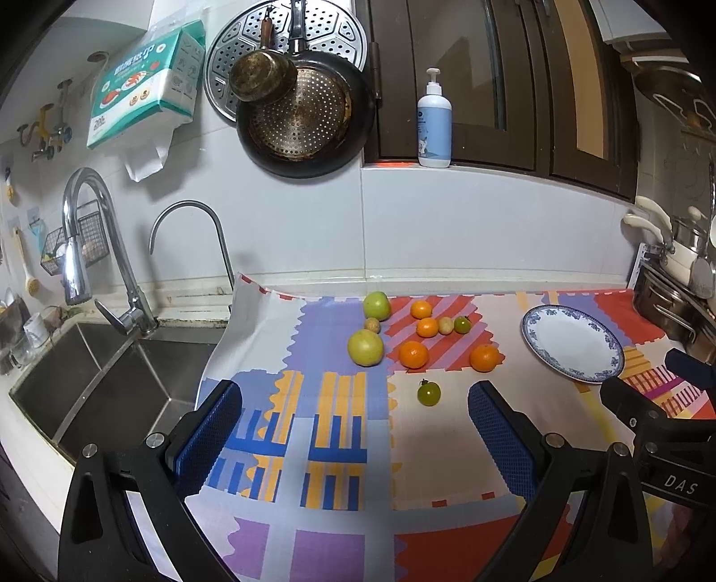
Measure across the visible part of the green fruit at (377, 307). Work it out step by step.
True span ≈ 4.4 cm
Edge pixels: (377, 291), (377, 318)
Span in the image = 318 − 291 = 27 px
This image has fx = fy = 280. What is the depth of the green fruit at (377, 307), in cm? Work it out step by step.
Depth = focal length × true span / span in the image = 280 × 4.4 / 27 = 45.6 cm
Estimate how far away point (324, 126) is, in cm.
33.8
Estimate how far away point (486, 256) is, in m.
0.474
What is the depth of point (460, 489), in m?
0.205
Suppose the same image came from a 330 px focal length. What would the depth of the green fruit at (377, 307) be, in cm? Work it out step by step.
Depth = focal length × true span / span in the image = 330 × 4.4 / 27 = 53.8 cm
